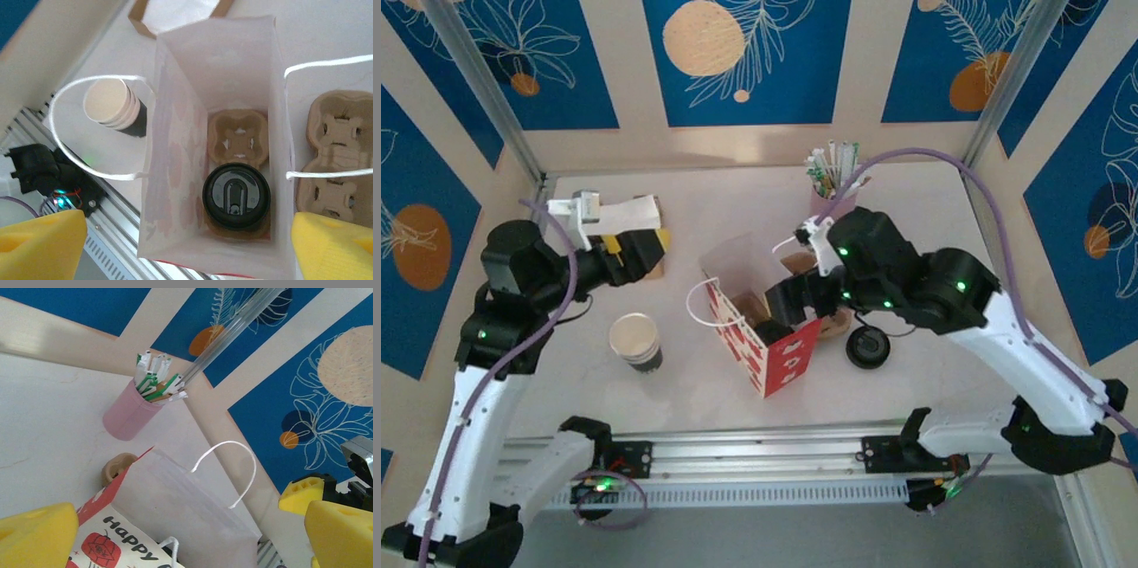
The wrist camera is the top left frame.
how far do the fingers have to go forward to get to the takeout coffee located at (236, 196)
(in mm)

160 millimetres

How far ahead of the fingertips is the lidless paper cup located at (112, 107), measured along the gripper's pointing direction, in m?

0.293 metres

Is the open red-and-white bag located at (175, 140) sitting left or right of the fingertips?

Left

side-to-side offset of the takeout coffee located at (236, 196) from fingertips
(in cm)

6.2 centimetres right

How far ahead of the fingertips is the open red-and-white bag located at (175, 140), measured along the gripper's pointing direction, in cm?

17.4 centimetres

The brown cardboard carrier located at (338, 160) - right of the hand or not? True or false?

True

